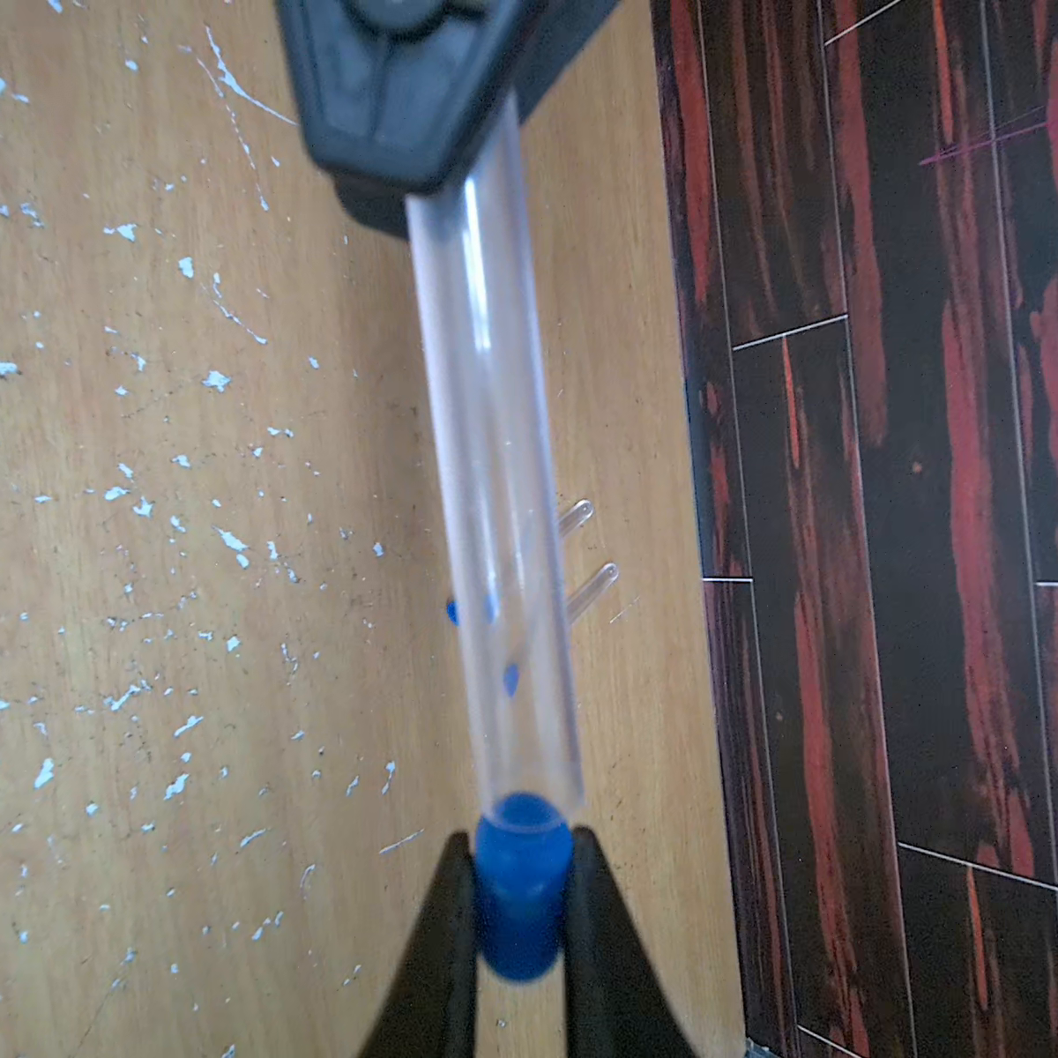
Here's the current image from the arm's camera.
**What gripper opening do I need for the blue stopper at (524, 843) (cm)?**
1.2

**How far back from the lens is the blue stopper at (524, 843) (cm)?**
8.1

